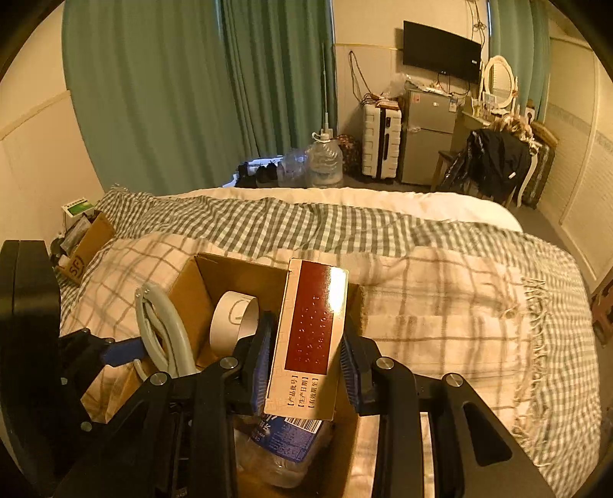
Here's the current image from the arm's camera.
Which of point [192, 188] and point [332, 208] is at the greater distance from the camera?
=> Point [192, 188].
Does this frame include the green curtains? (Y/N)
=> Y.
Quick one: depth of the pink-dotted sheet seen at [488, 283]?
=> I can't tell, because I don't see any pink-dotted sheet.
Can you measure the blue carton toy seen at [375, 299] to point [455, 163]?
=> I can't spot any blue carton toy.
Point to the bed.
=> [440, 306]
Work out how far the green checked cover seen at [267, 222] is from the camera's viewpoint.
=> ~43.7 cm.
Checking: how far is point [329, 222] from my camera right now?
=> ~41.3 cm.
